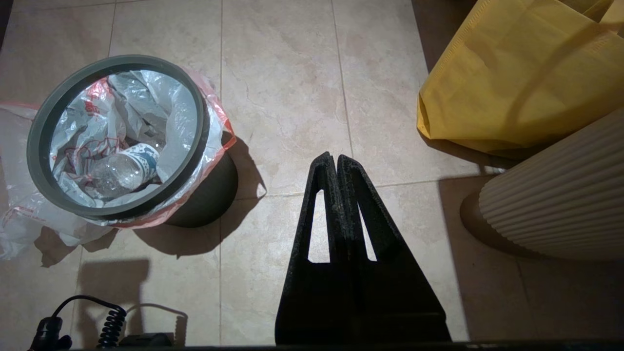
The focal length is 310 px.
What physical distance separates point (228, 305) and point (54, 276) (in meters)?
0.39

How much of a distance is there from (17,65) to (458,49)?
3.539ft

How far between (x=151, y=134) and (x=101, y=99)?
0.295 ft

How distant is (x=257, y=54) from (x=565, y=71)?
2.095ft

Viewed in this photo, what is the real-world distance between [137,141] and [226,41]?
40.5 cm

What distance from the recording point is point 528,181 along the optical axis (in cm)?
45.8

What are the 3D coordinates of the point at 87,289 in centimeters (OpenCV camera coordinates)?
(-47.6, 23.5, 66.1)

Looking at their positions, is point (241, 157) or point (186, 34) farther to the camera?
point (186, 34)

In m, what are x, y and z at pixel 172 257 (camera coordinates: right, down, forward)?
(-0.299, 0.169, 0.671)

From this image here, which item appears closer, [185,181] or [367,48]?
[185,181]

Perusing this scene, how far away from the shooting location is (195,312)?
63.6 cm

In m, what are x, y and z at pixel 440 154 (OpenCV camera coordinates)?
(0.289, -0.054, 0.712)

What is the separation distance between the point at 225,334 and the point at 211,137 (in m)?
0.40

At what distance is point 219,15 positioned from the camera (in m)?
0.83

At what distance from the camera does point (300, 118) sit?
2.466ft

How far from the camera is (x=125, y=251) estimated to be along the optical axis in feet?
2.23

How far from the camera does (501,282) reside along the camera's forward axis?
63.0 centimetres

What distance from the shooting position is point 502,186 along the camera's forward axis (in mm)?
515

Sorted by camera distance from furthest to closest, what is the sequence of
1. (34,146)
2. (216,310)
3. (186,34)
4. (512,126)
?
(186,34) > (216,310) > (512,126) > (34,146)

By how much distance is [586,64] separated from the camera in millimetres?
410

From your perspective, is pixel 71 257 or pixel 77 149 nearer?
pixel 77 149

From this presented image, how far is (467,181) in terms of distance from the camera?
69.3 cm

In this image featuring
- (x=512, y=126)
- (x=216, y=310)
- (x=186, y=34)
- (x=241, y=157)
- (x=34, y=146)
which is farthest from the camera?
(x=186, y=34)
